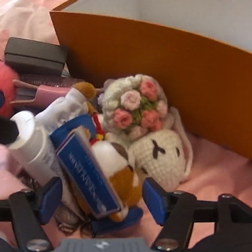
the depth at the brown-and-white plush at (121, 166)? [centimetres] Leave out the unit.
=> 16.5
the depth at the point at (165, 23)? [centimetres] Leave out the unit.
=> 39.1
the depth at the white tube at (36, 146)? [centimetres] Leave out the unit.
=> 13.5
the depth at the point at (236, 164)? [centimetres] Leave out the unit.
=> 21.3
the depth at the point at (34, 88)? [centimetres] Leave out the unit.
=> 21.4
the depth at the point at (220, 81)? [centimetres] Leave out the unit.
=> 17.4
What is the distance between the camera and the point at (128, 37)? [centimetres] Leave out the unit.
=> 19.7
